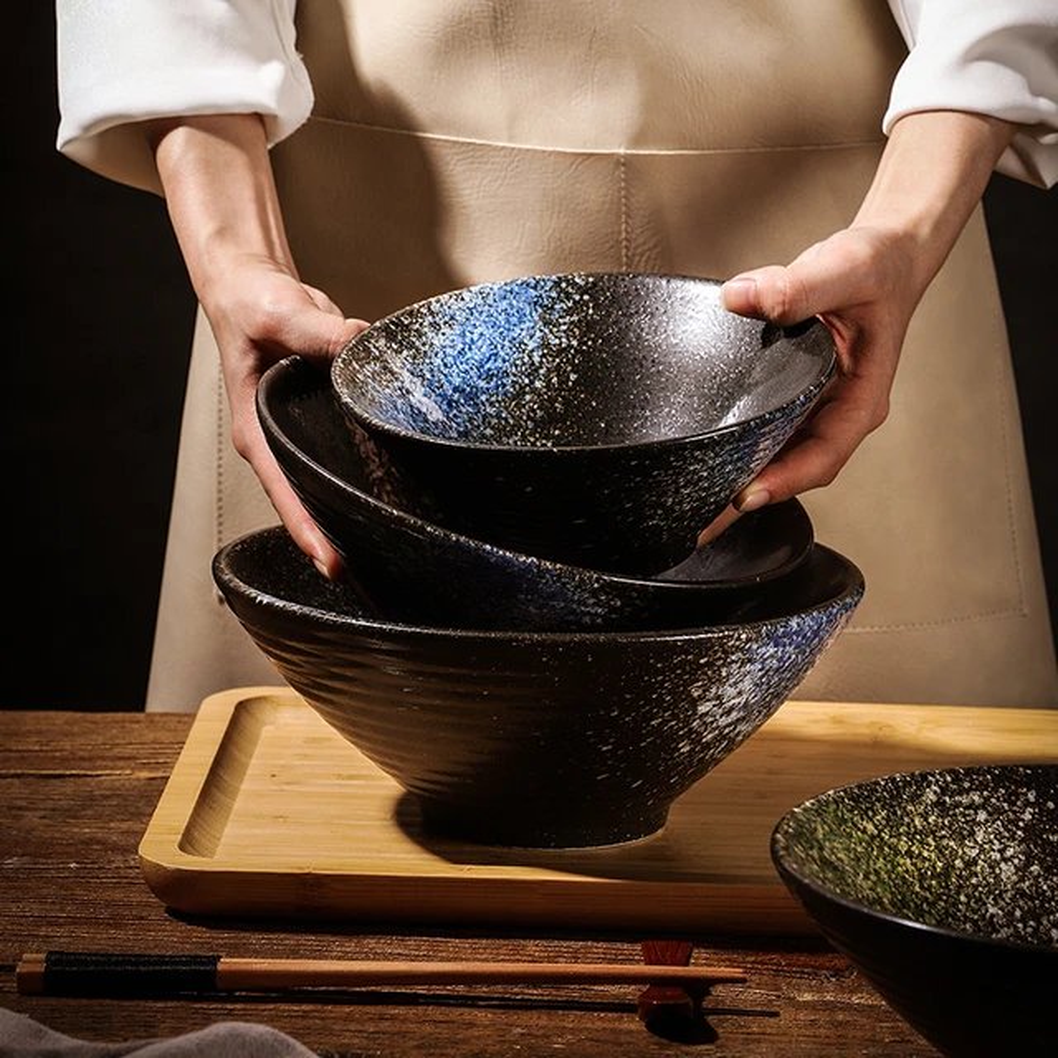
Relative to the camera, the chopstick seen at (318, 976) sits at a depth of 71.4 centimetres.
Measured from the camera, the spot at (614, 678) is 74.4 centimetres away.
In this image, the depth of the spot at (217, 726) is roughly 93.0 centimetres.
The range from the camera to the spot at (724, 465) is 76.1 centimetres.
